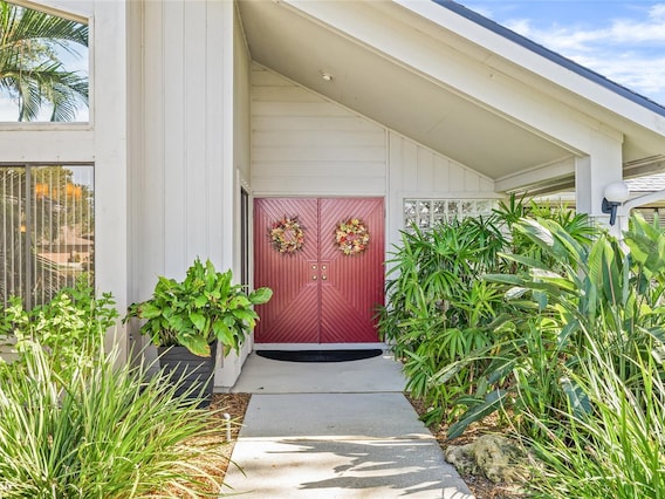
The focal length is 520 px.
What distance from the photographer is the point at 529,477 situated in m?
3.02

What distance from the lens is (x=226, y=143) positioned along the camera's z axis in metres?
5.07

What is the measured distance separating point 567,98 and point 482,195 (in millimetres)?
2757

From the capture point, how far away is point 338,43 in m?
5.25

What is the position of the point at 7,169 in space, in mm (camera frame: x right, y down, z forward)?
(-2919, -721, 4576)

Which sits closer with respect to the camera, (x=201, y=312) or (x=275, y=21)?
(x=201, y=312)

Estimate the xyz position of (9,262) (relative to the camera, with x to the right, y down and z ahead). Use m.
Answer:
(-2.89, 0.12, 4.56)

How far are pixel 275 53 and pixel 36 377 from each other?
4.96 m

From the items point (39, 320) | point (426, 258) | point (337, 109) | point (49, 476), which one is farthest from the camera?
point (337, 109)

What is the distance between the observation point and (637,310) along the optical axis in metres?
2.97

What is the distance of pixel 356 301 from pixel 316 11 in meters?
4.00

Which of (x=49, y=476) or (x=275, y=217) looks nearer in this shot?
(x=49, y=476)

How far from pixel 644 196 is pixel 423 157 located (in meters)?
3.07

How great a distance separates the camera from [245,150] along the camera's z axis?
21.2 ft

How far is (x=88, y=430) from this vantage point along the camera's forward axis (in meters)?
2.21

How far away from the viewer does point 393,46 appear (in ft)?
15.8

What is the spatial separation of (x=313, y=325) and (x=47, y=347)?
3833 millimetres

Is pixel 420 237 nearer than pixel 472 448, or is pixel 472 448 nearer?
pixel 472 448

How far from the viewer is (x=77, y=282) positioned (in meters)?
4.56

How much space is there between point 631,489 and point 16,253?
189 inches

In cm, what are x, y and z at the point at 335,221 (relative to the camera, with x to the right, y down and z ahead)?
(4, -39, 739)

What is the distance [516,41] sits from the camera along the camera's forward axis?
4375mm

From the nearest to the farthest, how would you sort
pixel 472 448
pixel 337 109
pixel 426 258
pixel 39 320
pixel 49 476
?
pixel 49 476, pixel 472 448, pixel 39 320, pixel 426 258, pixel 337 109
